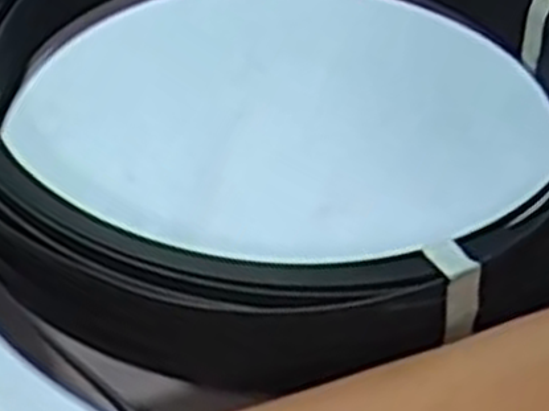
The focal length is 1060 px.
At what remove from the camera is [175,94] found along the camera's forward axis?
0.501 meters

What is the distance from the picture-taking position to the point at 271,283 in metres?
0.354

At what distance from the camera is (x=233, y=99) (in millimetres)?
504

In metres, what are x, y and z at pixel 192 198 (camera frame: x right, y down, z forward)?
(-0.035, -0.003, 0.449)

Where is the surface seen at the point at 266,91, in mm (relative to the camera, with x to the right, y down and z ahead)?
(-4, -56, 512)

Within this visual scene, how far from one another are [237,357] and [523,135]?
0.626 feet

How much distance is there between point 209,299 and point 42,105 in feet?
0.549

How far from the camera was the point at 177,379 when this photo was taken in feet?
1.242

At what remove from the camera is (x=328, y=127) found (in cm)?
49.7

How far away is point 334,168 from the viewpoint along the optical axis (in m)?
0.470

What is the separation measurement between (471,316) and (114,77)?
217 millimetres

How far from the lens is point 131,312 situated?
364mm

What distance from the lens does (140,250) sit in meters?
0.363

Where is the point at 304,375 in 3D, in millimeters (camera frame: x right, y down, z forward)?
(10, 58, 368)

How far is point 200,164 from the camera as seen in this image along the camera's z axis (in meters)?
0.465
